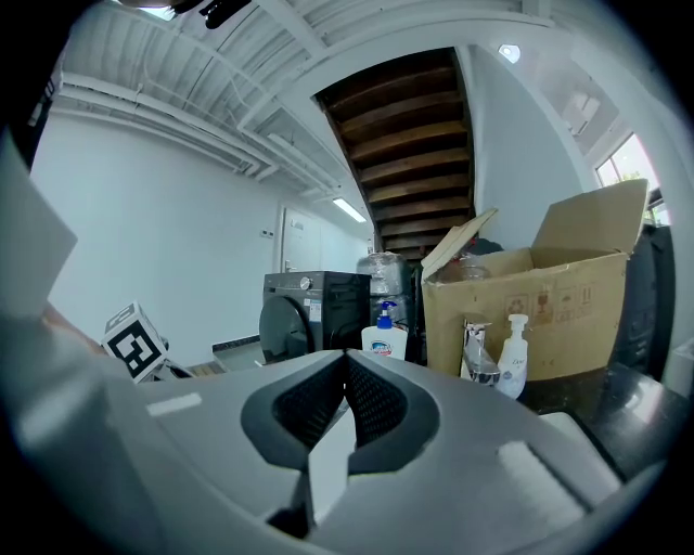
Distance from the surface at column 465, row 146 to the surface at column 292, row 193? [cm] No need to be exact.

250cm.

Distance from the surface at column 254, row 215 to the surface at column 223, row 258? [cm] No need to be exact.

72cm.

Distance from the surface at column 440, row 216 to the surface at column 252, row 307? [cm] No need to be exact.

266cm.

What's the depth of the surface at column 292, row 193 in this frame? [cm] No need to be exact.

252cm.

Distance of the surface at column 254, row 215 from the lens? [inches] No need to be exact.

77in.

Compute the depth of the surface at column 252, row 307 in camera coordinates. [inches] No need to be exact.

75in.

